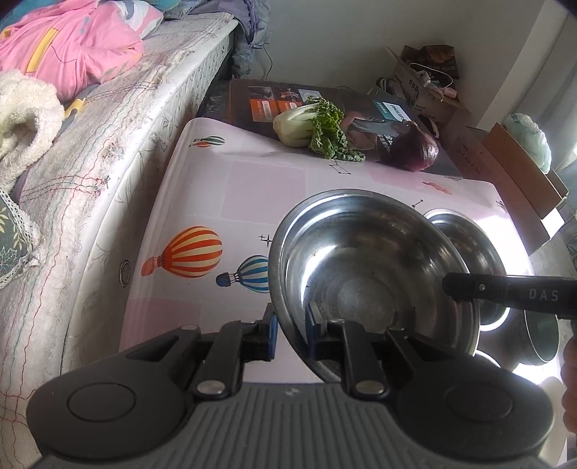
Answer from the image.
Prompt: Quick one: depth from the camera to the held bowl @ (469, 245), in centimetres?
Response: 31.7

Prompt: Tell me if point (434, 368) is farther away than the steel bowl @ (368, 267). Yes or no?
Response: no

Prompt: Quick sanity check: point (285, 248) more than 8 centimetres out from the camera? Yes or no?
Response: yes

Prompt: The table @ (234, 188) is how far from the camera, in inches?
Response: 12.7

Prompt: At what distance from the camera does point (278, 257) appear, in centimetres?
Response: 15.4

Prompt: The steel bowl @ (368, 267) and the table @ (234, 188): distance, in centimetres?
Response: 20.3

